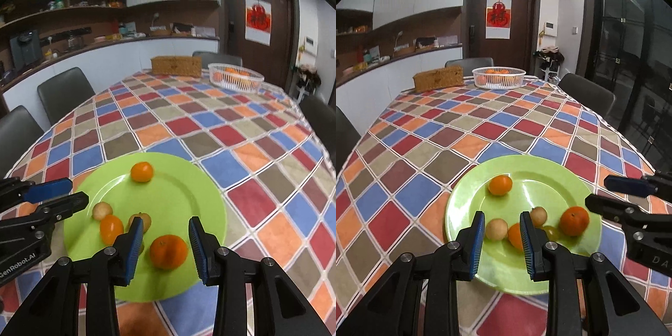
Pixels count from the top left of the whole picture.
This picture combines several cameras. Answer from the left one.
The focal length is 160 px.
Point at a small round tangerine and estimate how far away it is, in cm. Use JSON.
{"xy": [142, 172], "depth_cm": 23.2}
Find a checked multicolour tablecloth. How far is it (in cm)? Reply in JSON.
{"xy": [215, 129], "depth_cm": 34.4}
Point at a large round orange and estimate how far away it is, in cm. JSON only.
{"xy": [168, 252], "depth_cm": 14.7}
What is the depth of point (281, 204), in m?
0.210
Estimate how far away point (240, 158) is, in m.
0.280
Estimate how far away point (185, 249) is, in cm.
15.2
